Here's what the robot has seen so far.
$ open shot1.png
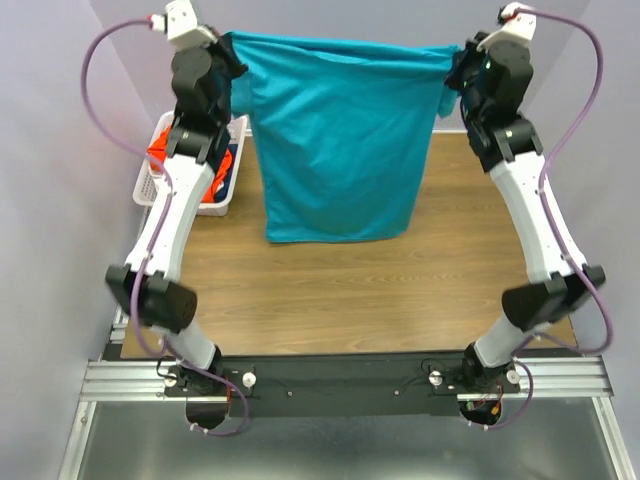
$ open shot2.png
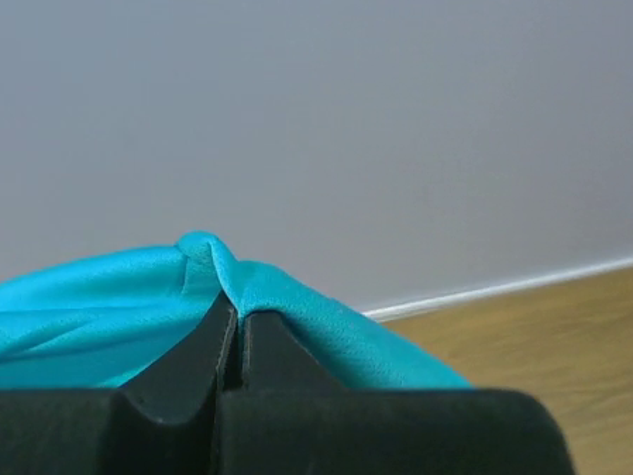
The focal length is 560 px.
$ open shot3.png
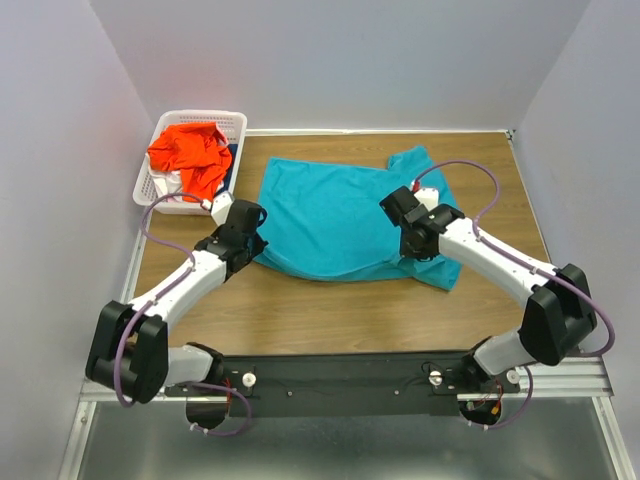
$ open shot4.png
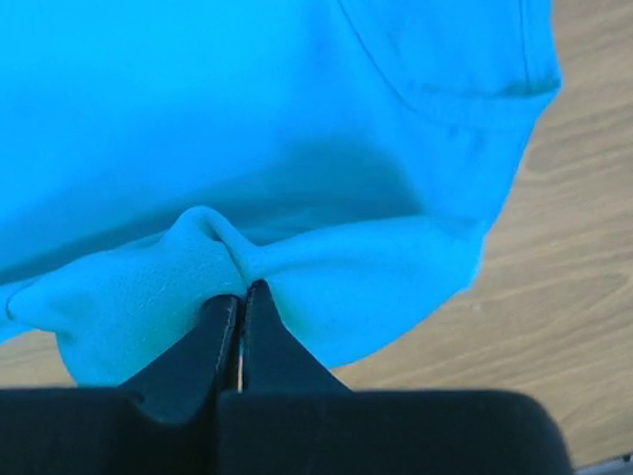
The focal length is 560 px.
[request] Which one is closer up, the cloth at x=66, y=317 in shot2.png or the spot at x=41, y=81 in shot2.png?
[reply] The cloth at x=66, y=317 in shot2.png
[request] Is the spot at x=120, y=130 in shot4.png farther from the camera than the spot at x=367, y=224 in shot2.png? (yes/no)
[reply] No
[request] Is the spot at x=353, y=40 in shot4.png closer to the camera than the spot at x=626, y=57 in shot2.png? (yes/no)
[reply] Yes
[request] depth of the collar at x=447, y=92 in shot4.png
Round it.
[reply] Around 23 centimeters
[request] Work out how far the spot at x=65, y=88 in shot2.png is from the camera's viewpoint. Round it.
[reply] Around 41 centimeters
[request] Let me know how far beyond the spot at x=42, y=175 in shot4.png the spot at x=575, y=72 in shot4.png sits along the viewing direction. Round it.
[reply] Around 4 centimeters
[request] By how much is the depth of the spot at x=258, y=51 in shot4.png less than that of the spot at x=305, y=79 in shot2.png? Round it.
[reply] 22 centimeters
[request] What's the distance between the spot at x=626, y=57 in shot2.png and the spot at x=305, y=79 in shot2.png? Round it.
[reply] Around 26 centimeters
